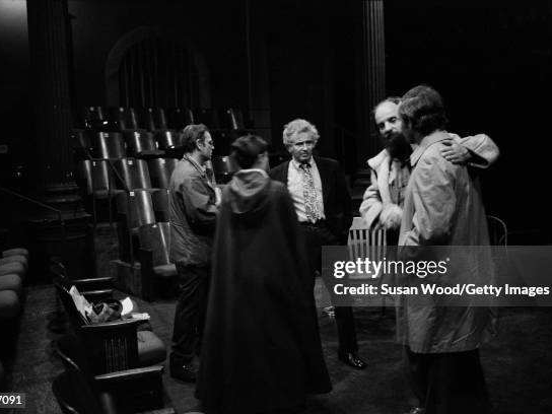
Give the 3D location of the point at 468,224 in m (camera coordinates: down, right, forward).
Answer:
(0.06, 0.64, 1.96)

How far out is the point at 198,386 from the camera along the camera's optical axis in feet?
7.09

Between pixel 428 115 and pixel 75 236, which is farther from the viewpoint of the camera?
pixel 75 236

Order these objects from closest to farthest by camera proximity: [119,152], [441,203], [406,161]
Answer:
1. [441,203]
2. [406,161]
3. [119,152]

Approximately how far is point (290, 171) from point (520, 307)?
2176 millimetres

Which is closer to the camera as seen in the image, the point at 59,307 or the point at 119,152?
the point at 59,307

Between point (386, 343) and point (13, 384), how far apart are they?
81.6 inches

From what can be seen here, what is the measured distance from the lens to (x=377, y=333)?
3.76 m

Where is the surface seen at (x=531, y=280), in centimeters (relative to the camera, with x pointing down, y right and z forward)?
(62, 215, 501)

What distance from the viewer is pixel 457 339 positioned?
1977mm

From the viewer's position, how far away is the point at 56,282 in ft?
8.61

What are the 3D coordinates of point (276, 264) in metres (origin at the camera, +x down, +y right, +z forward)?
(0.20, 0.00, 2.07)

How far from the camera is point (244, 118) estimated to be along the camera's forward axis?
31.2ft

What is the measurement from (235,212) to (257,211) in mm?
76

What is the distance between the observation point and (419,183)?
192 centimetres

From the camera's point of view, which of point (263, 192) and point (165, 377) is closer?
point (263, 192)

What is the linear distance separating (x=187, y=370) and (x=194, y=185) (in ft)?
3.08

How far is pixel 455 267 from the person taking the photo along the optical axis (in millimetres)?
1966

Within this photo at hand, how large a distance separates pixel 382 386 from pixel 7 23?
7590 mm

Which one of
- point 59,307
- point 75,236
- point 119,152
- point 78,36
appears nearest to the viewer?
point 59,307

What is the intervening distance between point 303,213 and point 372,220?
83 centimetres

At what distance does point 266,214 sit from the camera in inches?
82.0

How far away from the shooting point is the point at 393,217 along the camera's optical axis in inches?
85.6
